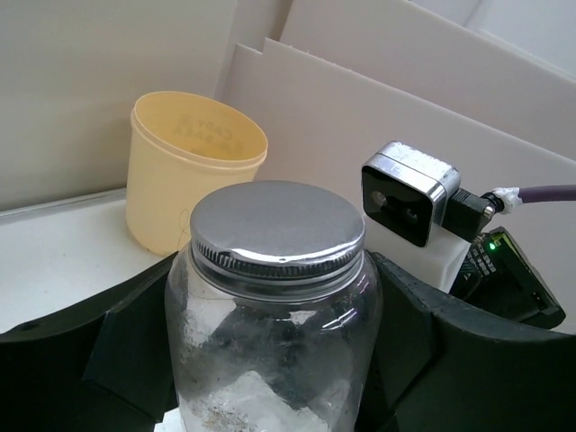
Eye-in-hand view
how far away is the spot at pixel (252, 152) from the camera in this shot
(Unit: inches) Looks like 26.7 inches.
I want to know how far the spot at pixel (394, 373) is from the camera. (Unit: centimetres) Approximately 10.5 centimetres.
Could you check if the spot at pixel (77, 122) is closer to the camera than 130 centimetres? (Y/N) Y
